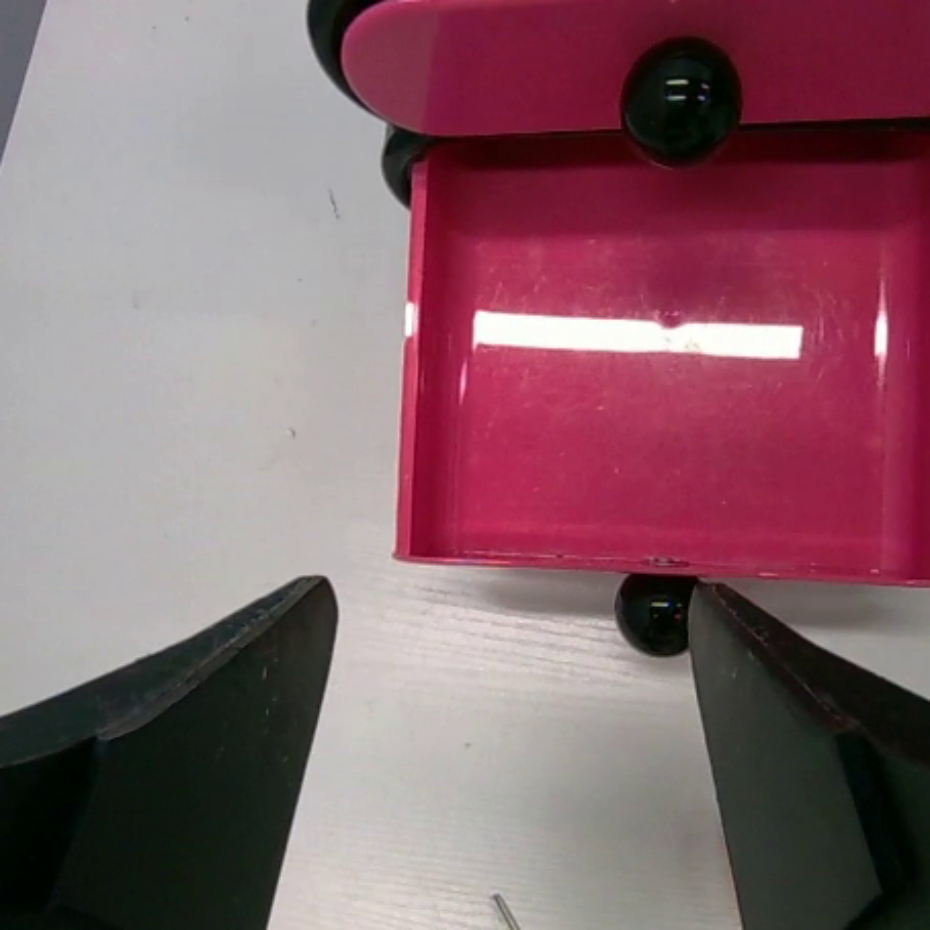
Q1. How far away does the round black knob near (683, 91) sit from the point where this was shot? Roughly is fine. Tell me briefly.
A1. That's 8 inches.

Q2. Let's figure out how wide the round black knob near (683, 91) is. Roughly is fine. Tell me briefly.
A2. About 1 inch, judging by the image.

